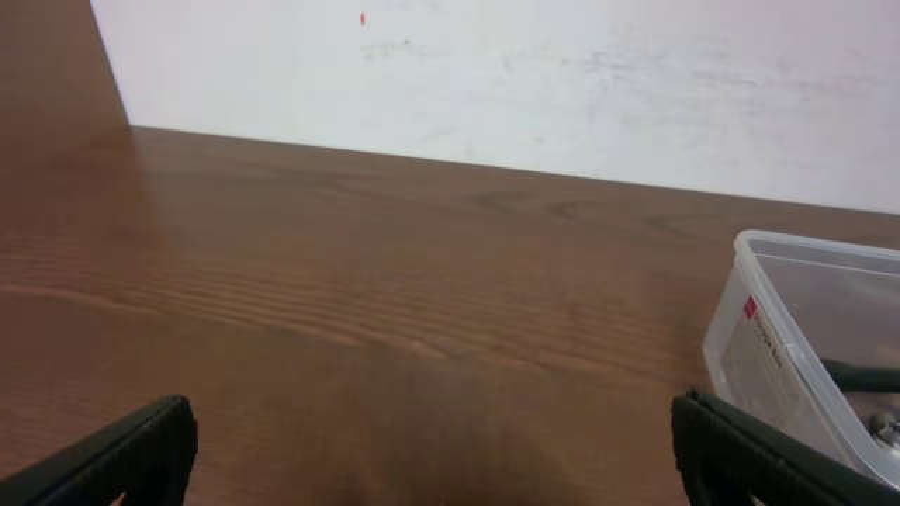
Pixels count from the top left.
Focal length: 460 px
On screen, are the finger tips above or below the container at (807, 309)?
Below
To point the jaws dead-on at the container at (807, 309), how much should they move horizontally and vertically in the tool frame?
Right by 0.255 meters; down by 0.107 meters
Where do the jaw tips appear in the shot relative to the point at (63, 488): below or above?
Above
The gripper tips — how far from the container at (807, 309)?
About 0.343 meters
